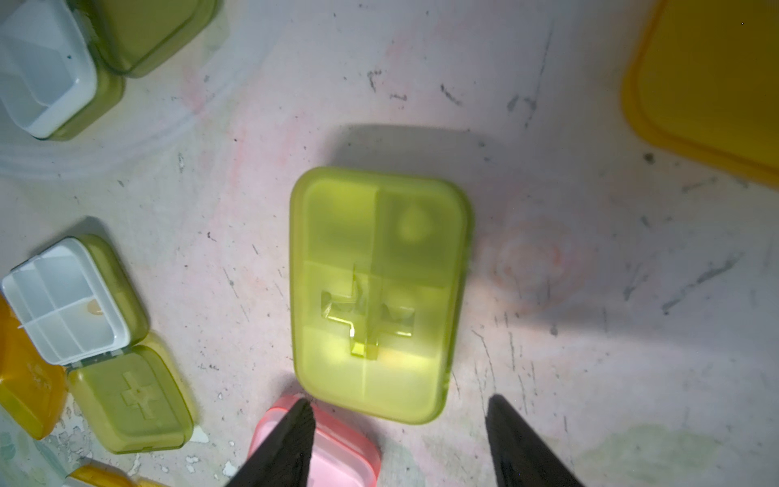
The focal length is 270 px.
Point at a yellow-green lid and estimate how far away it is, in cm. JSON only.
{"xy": [128, 398], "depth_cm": 19.6}
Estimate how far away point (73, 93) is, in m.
0.131
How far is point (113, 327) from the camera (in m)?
0.167
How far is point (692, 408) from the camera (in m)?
0.108
